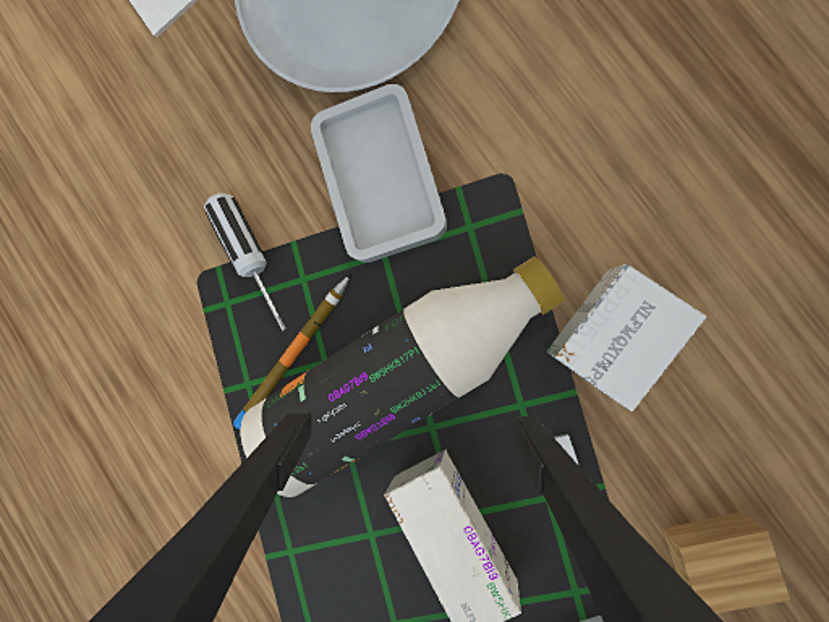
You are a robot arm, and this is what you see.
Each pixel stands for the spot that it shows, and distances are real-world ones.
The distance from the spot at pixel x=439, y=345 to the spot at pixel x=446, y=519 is 10.3 centimetres.
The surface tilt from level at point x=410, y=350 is 13°.
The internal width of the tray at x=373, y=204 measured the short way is 5.3 centimetres.
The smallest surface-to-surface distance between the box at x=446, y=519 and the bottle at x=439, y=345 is 2.5 centimetres.
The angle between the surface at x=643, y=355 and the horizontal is 0°.
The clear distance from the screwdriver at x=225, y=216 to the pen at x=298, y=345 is 0.8 centimetres.
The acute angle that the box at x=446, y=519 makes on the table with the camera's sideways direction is 60°.
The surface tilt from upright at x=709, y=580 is 90°.
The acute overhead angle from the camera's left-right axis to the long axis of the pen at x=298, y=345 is 52°.
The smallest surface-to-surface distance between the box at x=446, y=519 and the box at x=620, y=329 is 8.9 centimetres.
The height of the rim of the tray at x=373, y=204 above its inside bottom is 0.8 centimetres.
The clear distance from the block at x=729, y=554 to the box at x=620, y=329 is 8.1 centimetres.
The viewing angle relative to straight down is 9°.
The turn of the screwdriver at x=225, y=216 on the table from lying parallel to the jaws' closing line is 61°.
